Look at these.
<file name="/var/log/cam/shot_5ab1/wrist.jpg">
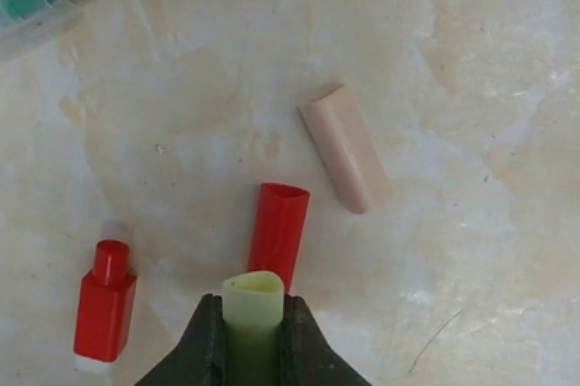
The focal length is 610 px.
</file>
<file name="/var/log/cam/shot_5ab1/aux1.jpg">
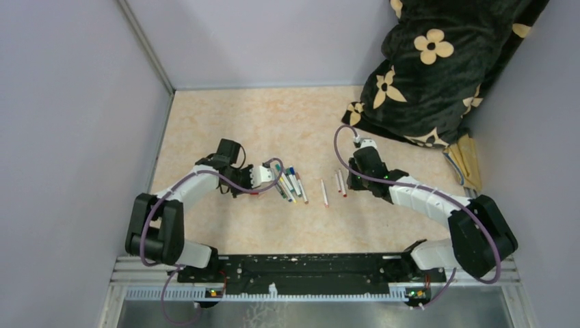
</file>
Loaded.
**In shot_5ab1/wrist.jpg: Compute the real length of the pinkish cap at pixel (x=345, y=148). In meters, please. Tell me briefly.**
Around 0.030 m, longest side.

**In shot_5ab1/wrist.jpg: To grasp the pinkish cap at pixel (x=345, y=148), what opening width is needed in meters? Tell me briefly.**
Around 0.013 m across.

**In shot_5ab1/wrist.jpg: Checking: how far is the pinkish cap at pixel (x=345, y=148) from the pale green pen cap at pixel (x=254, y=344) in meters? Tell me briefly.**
Looks like 0.052 m.

